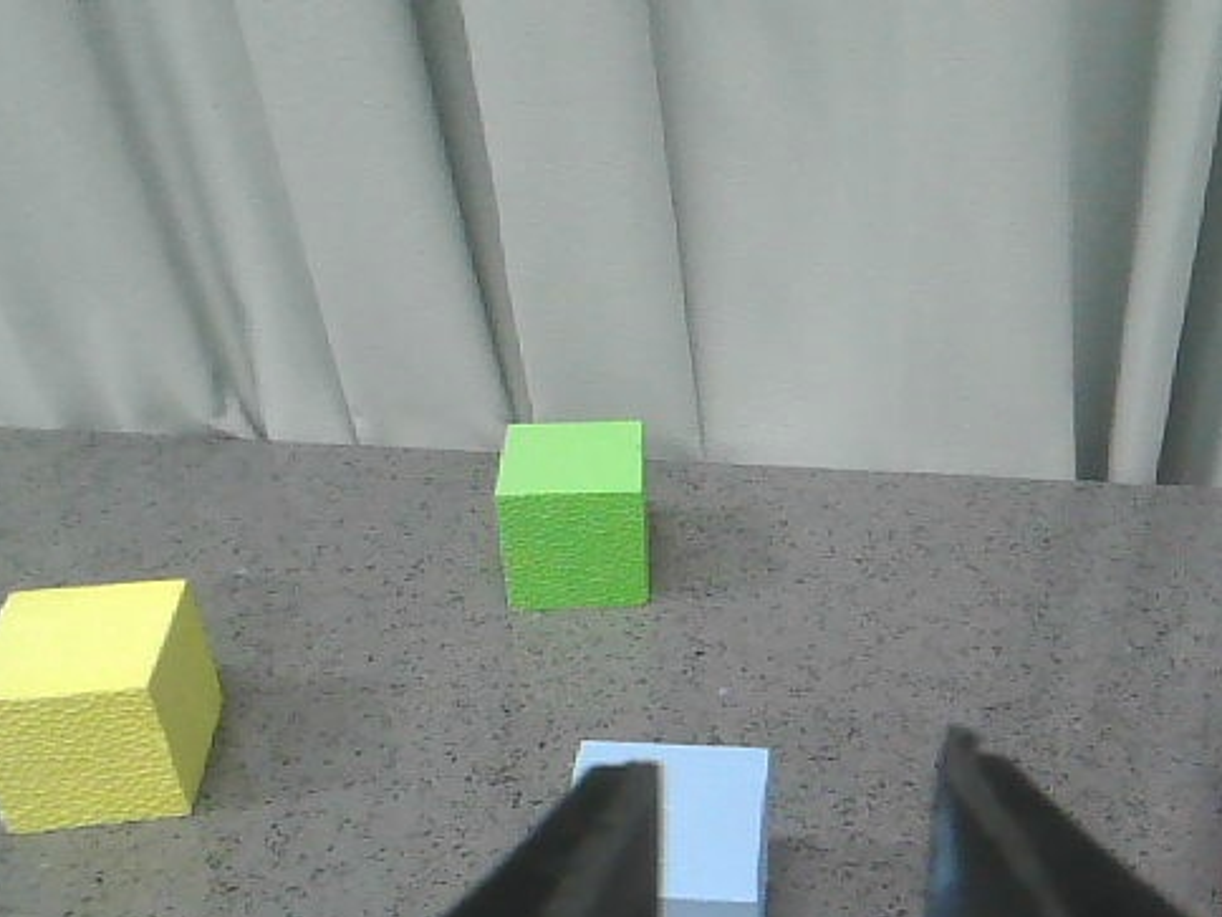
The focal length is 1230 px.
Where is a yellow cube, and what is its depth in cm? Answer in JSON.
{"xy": [99, 683], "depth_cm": 41.0}
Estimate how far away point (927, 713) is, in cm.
49.6
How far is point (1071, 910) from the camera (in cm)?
8.5
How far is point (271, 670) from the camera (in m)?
0.512
